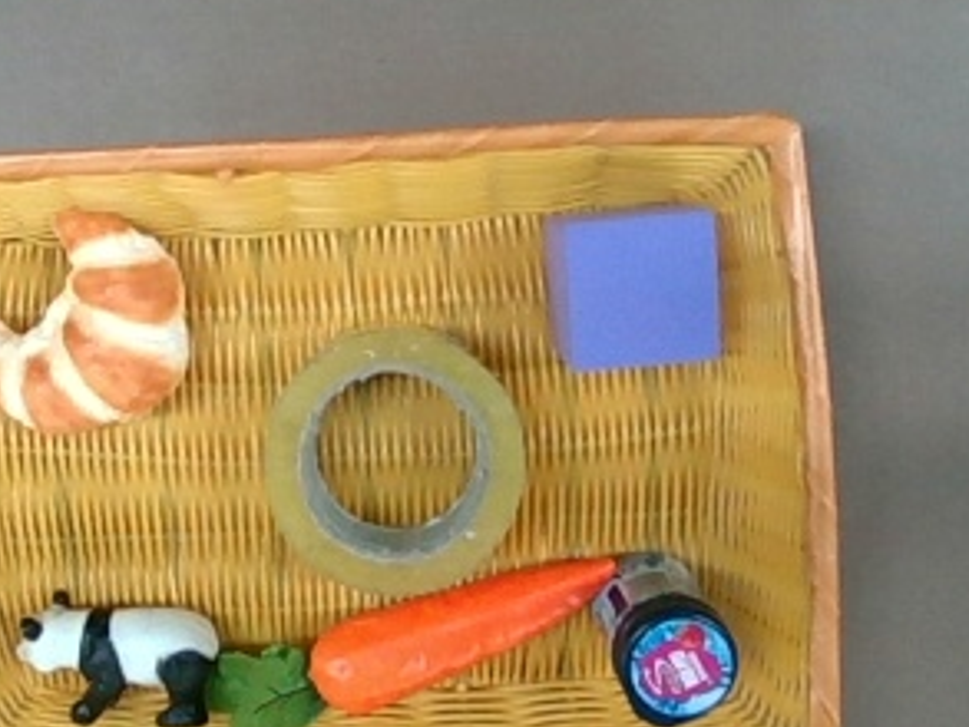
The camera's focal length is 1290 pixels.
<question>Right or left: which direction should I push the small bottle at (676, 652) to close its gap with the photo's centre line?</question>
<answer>Left</answer>
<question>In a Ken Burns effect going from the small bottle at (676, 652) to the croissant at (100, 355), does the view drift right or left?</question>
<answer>Left</answer>
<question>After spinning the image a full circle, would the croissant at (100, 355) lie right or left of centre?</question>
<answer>Left</answer>
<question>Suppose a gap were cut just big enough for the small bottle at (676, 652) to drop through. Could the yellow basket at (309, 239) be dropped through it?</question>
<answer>No</answer>
